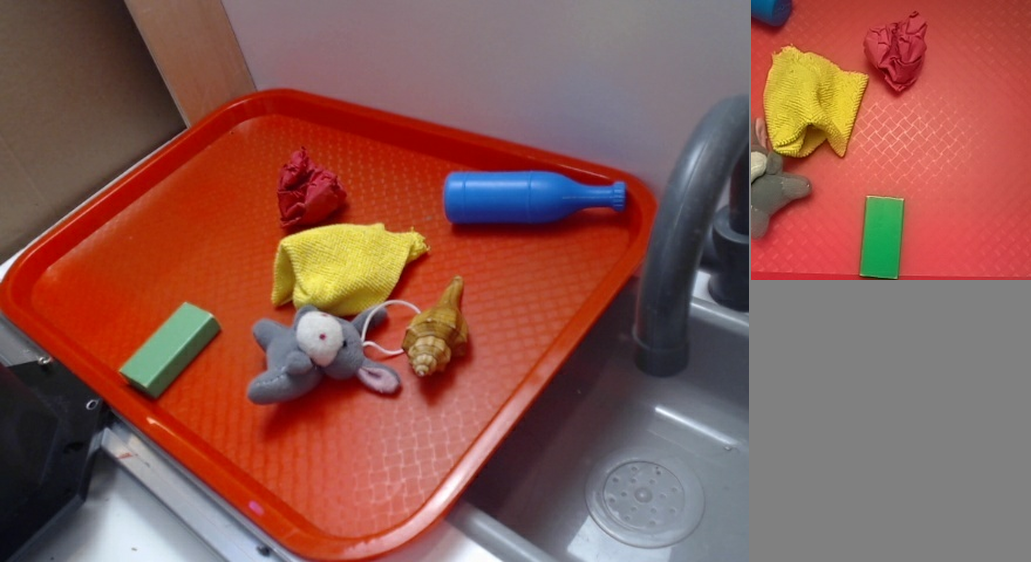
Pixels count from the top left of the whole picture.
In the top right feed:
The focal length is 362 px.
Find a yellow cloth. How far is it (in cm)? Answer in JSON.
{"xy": [810, 101], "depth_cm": 25.6}
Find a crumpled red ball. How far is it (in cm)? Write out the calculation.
Position in the image: (898, 50)
Opposite edges: (889, 24), (914, 82)
Span in the image = √((914 − 889)² + (82 − 24)²) = 63 px
Actual span ≈ 4.9 cm
Distance from the camera = focal length × actual span ÷ span in the image = 362 × 4.9 ÷ 63 = 28.2 cm
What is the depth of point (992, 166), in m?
0.290
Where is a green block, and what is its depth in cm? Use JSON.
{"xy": [881, 236], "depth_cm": 27.7}
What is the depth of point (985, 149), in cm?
29.2
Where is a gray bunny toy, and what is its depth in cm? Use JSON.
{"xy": [761, 184], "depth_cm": 26.6}
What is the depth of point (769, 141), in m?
0.296
